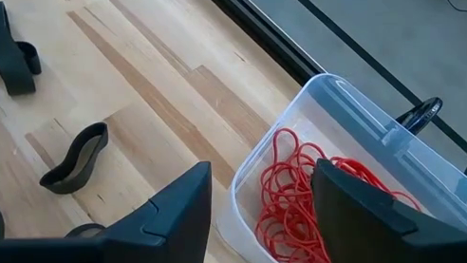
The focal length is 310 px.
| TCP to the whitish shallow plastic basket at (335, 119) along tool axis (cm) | 20.4 |
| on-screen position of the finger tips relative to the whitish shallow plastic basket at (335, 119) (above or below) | below |
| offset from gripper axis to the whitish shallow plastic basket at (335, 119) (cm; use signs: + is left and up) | -9.2, -5.5 |
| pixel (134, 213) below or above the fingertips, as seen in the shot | below |
